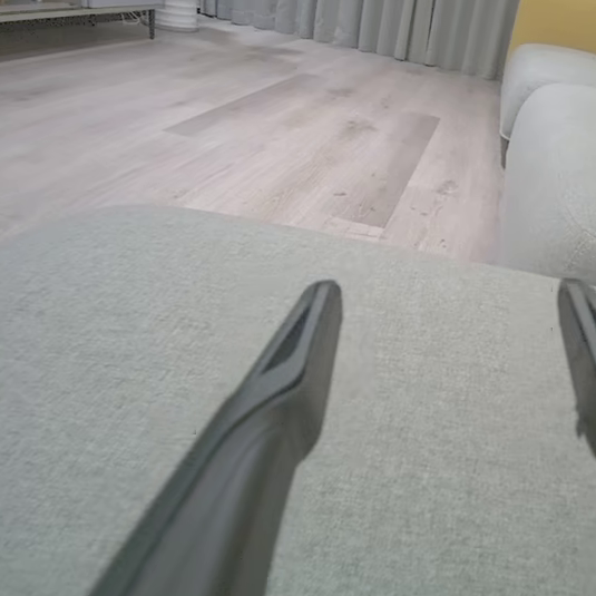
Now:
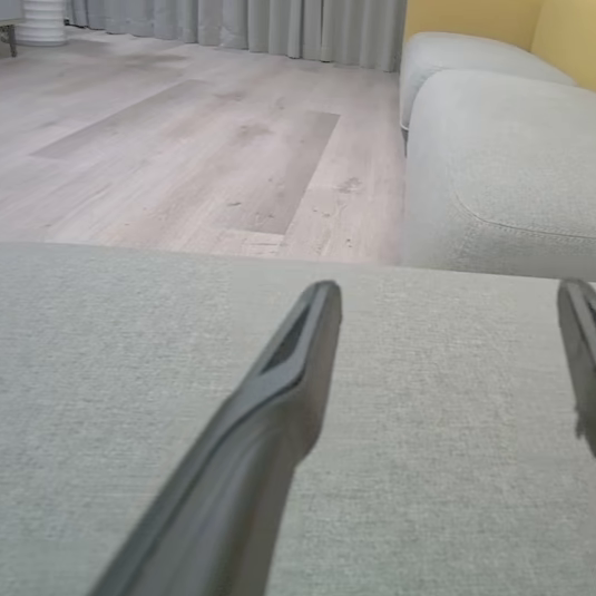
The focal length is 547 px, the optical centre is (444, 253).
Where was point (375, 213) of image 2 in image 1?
[470, 217]
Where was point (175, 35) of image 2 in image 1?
[292, 29]
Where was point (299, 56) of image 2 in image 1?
[404, 58]
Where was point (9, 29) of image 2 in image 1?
[150, 13]
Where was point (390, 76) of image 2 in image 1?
[491, 84]
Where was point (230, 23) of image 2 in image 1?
[344, 22]
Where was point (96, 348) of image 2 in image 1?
[279, 308]
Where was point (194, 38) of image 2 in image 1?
[309, 34]
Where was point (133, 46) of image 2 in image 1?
[255, 37]
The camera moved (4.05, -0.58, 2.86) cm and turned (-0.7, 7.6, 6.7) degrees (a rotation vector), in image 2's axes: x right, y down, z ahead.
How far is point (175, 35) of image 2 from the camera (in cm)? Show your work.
In image 1: (292, 29)
Lens distortion: small
Without the rotation = (292, 29) rotated by (0.7, -7.6, -6.7) degrees = (182, 34)
Disparity in x = 182 − 175 = 7 px, too small to triangulate
Depth ≈ 324.2 cm
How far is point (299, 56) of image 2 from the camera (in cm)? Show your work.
In image 1: (404, 58)
Lens distortion: small
Without the rotation = (404, 58) rotated by (0.7, -7.6, -6.7) degrees = (306, 57)
Disparity in x = 306 − 299 = 7 px, too small to triangulate
Depth ≈ 336.0 cm
